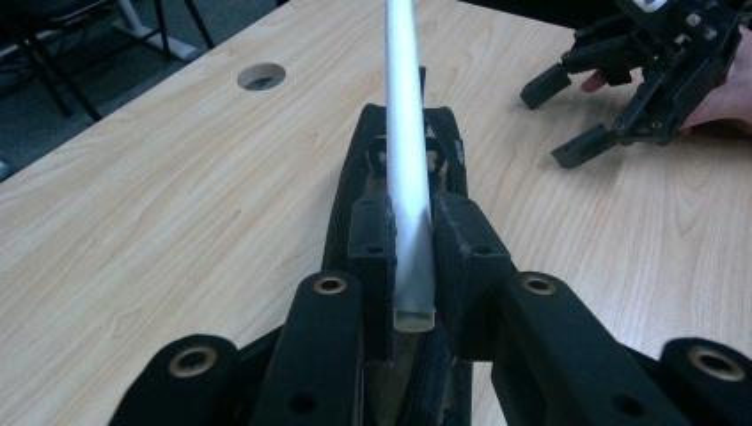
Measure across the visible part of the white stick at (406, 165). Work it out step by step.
Physical span ≈ 1.2 cm
Edges: (388, 166), (426, 164)
Span in the image = √((426 − 388)² + (166 − 164)²) = 38 px
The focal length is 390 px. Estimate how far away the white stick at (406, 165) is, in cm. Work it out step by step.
Distance = focal length × physical span / span in the image = 390 × 1.2 / 38 = 12.3 cm
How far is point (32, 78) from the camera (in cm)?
148.2
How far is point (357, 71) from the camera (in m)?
0.393
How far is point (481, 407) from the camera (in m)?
0.204
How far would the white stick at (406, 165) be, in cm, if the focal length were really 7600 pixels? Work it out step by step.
Distance = focal length × physical span / span in the image = 7600 × 1.2 / 38 = 240.0 cm
